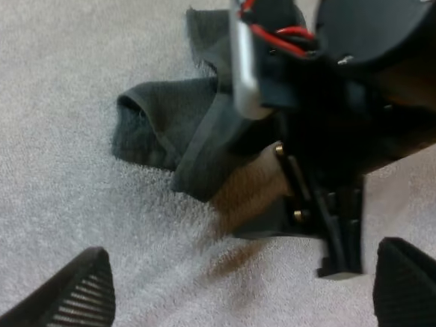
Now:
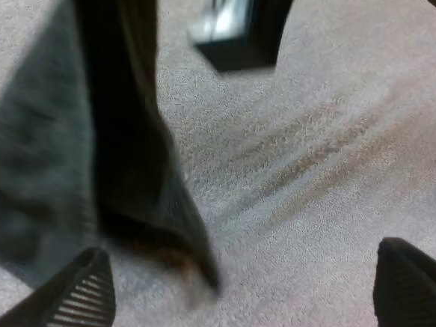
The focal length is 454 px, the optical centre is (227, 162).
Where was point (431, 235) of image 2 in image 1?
[433, 243]
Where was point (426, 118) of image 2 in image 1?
hidden
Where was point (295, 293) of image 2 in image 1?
[296, 303]
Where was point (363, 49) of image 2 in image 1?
hidden
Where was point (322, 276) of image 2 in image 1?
[324, 285]
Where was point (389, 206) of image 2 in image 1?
[390, 214]
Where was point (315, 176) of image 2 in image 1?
hidden
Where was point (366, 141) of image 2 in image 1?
hidden
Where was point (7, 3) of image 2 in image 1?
[10, 15]
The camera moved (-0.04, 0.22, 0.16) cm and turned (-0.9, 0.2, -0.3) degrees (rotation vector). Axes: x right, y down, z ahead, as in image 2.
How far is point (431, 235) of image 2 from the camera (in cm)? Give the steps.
In image 1: (433, 243)
Lens distortion: small
Without the rotation = (433, 243) rotated by (0.9, -0.2, 0.3) degrees = (430, 237)
Disparity in y = 237 - 235 = 2 px, too small to triangulate
Depth ≈ 44.0 cm
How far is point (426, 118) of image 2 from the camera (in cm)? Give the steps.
In image 1: hidden, so can't triangulate
Depth ≈ 51.1 cm
